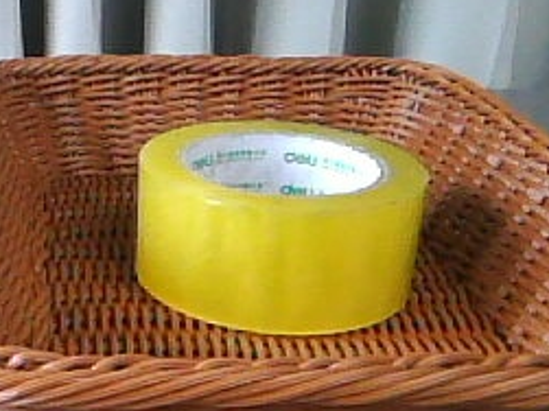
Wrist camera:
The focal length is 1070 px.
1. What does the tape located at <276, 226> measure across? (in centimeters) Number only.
10.6
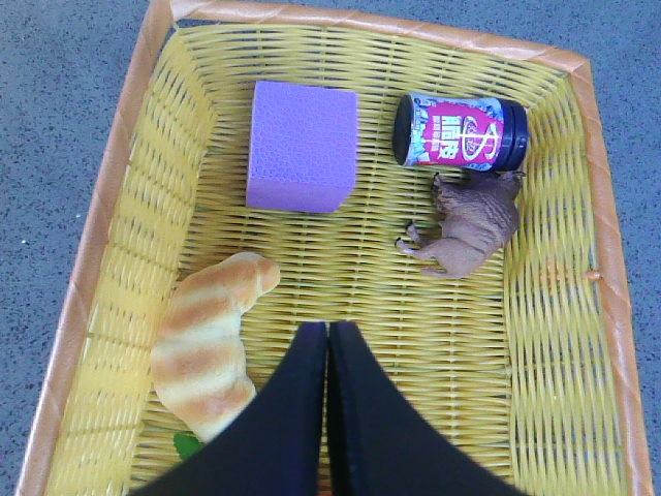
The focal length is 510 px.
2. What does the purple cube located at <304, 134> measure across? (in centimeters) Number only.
6.1
